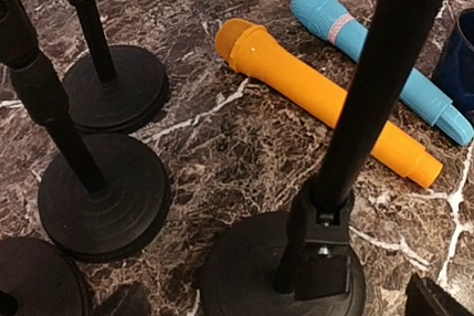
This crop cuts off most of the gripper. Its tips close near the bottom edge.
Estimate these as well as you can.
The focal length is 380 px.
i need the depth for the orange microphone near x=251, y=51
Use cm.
33.4 cm
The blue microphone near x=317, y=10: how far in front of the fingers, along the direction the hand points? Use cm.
32.5 cm
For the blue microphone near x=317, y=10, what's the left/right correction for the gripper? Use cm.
right by 4.7 cm
